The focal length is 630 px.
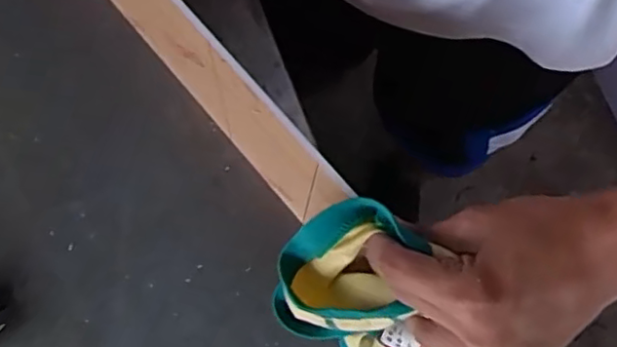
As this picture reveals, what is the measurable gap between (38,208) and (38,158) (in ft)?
0.15

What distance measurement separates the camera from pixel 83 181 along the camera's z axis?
0.57 m

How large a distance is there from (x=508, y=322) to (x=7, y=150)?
0.47 meters

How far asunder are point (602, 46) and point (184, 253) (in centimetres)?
36.3

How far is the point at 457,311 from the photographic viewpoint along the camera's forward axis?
282 millimetres

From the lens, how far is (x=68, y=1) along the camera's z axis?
0.60 metres

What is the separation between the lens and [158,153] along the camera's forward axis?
1.871 ft

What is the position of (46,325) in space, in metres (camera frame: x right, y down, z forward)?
(-0.227, 0.131, 0.547)

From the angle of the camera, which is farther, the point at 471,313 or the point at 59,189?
the point at 59,189

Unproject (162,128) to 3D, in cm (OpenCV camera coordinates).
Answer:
(-13.4, -4.2, 57.4)

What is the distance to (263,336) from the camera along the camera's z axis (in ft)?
1.76

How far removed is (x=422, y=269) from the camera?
0.30m

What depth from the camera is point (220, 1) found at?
58.3 cm

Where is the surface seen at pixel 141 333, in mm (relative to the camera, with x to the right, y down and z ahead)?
(-141, 135, 539)

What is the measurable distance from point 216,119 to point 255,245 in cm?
11.6

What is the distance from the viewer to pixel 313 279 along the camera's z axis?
39.1cm

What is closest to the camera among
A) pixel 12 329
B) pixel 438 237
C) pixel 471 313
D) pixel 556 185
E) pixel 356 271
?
pixel 471 313

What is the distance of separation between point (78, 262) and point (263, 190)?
0.571ft

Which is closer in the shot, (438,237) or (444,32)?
(438,237)

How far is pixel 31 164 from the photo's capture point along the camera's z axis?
1.873ft

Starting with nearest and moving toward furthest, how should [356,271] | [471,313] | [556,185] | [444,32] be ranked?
[471,313] < [356,271] < [444,32] < [556,185]

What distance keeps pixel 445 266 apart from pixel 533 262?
0.04m
